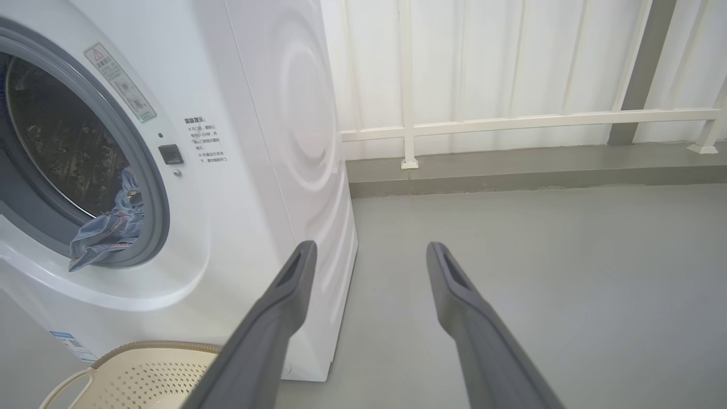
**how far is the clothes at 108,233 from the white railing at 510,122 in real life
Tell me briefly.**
It's about 1287 mm.

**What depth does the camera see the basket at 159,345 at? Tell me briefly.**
Maybe 498 mm.

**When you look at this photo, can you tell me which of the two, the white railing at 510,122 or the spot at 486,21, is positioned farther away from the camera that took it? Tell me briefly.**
The white railing at 510,122, it's more distant.

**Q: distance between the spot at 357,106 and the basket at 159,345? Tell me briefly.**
Straight line: 1047 mm.

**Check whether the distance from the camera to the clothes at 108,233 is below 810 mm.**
Yep.

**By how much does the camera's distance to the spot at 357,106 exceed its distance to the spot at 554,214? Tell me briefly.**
The spot at 357,106 is farther by 229 mm.

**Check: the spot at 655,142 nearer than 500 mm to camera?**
Nope.

